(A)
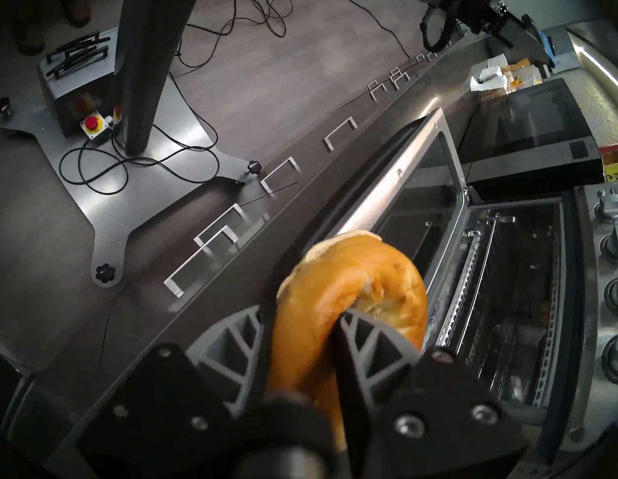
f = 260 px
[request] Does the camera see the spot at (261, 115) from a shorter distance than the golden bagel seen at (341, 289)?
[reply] No
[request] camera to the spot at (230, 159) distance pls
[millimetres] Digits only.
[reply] 1043
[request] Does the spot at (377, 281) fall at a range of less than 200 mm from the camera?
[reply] Yes
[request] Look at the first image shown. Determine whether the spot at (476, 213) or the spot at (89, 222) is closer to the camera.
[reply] spot at (476, 213)
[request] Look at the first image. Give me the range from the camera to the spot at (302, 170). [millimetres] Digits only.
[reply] 465
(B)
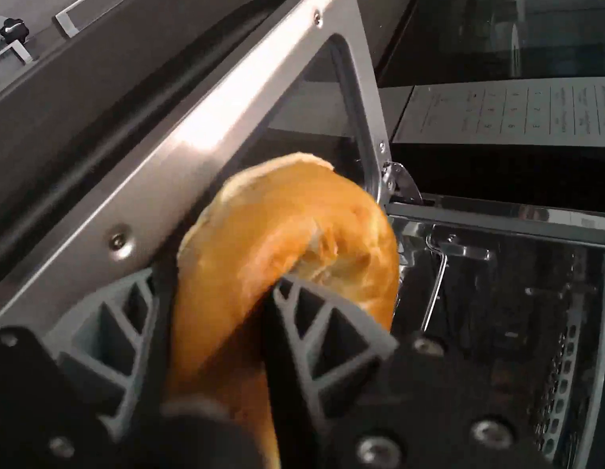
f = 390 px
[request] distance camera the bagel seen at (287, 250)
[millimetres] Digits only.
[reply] 109
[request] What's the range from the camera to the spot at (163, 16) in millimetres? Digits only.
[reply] 188
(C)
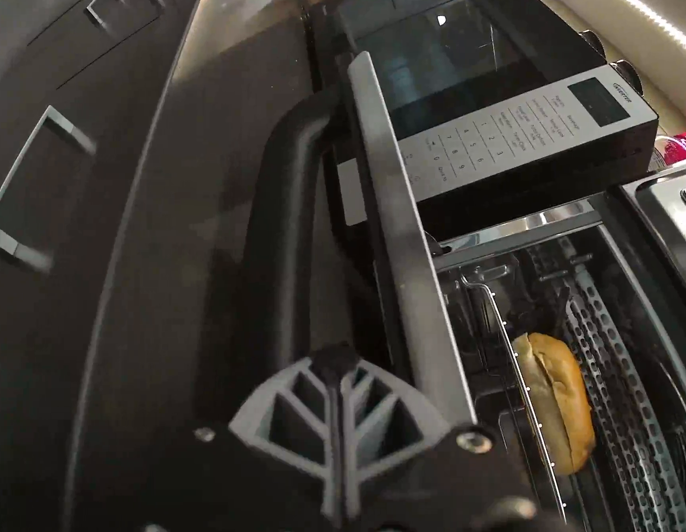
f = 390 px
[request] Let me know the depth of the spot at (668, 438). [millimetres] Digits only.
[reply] 249
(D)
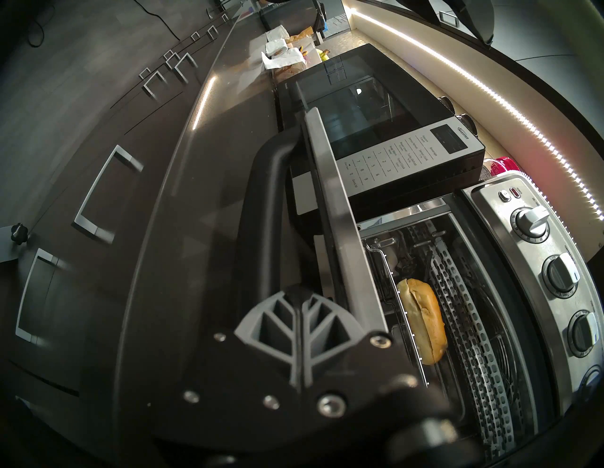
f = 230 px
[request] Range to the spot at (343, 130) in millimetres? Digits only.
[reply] 412
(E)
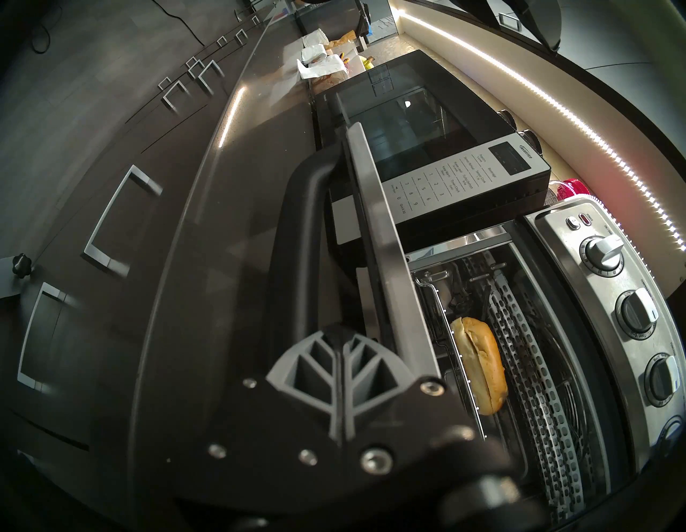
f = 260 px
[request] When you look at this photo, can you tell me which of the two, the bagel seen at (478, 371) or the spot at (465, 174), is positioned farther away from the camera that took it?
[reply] spot at (465, 174)
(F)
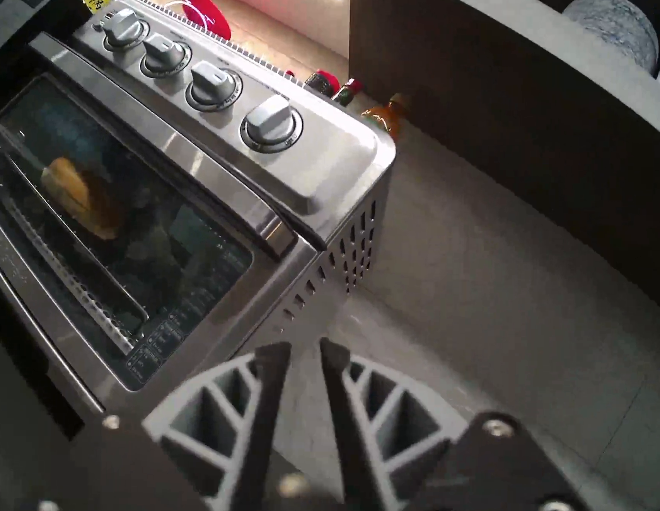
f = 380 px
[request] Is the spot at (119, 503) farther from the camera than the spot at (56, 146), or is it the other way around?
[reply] spot at (56, 146)
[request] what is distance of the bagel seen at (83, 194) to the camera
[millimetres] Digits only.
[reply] 324
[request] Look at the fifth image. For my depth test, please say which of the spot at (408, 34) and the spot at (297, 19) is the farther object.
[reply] spot at (408, 34)
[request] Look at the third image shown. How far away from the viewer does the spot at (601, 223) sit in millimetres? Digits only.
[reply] 293
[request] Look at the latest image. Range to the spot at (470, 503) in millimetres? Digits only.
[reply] 55
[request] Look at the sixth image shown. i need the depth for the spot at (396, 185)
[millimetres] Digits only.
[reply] 700
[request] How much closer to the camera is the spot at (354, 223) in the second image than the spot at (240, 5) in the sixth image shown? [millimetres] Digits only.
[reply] 684
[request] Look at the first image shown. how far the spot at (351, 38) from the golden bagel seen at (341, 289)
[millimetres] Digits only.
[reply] 2275
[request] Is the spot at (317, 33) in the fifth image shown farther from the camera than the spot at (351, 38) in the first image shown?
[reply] No
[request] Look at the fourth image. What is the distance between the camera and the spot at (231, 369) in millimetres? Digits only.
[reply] 61
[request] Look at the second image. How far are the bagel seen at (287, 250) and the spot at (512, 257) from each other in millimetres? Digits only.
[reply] 239
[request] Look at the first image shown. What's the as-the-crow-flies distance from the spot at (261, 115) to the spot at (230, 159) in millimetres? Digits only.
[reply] 366
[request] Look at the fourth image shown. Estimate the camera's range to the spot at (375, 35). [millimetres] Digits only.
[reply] 1361
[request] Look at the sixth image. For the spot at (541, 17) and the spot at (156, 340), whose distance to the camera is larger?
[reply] spot at (541, 17)
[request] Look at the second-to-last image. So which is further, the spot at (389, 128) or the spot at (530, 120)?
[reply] spot at (530, 120)
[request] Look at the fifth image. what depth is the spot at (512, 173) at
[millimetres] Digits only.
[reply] 297
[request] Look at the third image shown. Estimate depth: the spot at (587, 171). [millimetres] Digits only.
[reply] 319
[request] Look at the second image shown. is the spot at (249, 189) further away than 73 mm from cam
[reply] Yes
